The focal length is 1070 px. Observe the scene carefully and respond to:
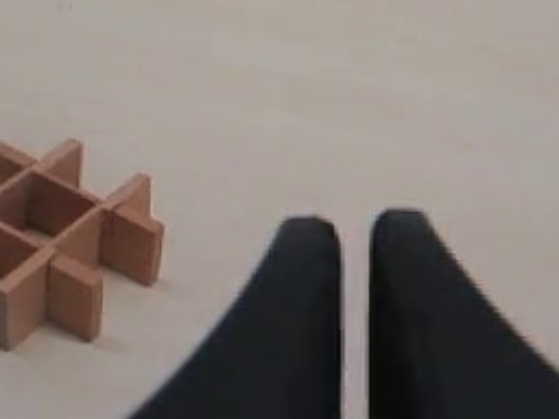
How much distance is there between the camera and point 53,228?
15.98 inches

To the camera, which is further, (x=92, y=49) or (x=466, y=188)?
(x=92, y=49)

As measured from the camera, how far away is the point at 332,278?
103 mm

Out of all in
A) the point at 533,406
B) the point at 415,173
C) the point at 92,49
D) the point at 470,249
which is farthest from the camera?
the point at 92,49

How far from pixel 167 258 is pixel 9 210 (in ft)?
0.20

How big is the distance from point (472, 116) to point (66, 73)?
0.631 feet

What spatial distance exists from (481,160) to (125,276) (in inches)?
7.02

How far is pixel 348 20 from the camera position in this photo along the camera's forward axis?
56.7 centimetres

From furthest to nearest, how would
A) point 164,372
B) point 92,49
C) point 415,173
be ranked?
point 92,49 → point 415,173 → point 164,372

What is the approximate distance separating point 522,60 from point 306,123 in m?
0.14

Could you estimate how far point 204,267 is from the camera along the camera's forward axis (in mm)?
408

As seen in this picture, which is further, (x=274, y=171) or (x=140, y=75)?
(x=140, y=75)

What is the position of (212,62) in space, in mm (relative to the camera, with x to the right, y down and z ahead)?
(-32, -70, 514)

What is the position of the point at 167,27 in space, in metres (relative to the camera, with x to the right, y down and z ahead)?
(-0.056, -0.090, 0.531)

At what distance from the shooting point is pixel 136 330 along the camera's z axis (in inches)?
14.98

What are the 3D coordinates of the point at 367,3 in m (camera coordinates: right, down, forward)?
(0.049, -0.113, 0.585)

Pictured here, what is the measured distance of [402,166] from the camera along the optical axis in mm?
475

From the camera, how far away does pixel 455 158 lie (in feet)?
1.59

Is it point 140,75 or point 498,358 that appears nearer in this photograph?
point 498,358

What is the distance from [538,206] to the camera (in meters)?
0.47

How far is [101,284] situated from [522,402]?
29.3 cm

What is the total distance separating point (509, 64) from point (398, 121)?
93 millimetres

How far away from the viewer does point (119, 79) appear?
49.1cm
